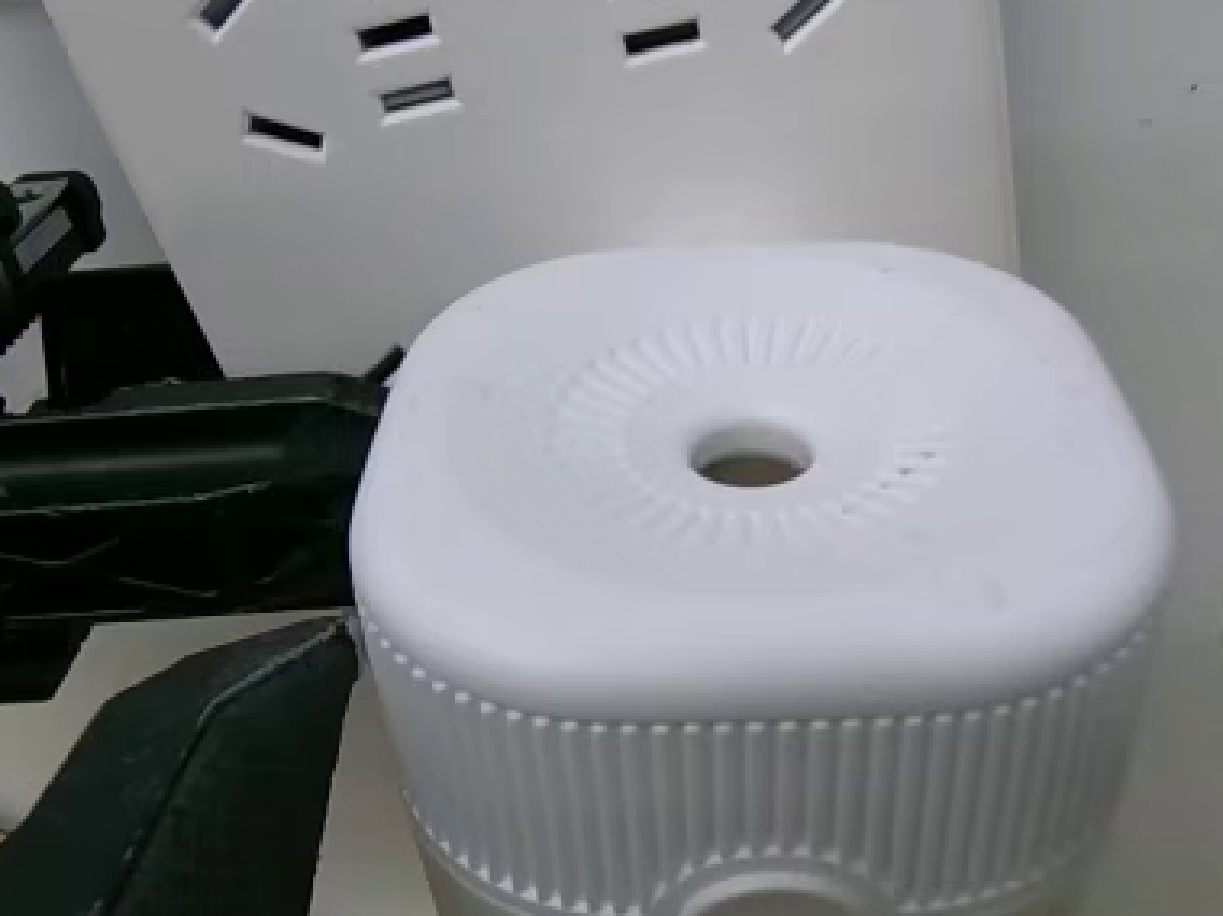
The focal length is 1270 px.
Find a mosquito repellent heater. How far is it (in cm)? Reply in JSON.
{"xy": [753, 585], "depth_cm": 7.8}
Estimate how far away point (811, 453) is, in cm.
9.1
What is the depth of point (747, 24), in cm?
10.8
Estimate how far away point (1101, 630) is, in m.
0.076
